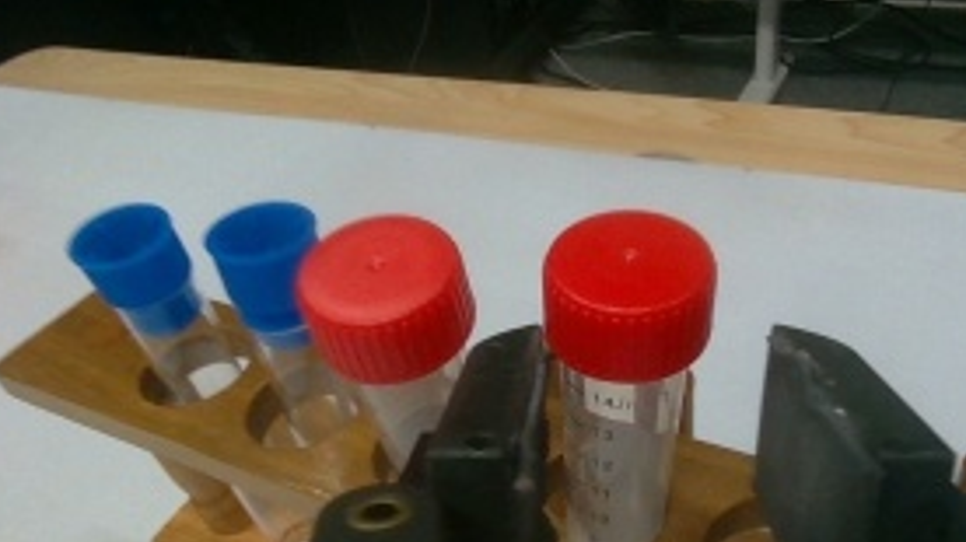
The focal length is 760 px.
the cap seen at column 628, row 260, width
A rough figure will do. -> About 18 mm
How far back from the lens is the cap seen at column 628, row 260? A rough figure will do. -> About 80 mm
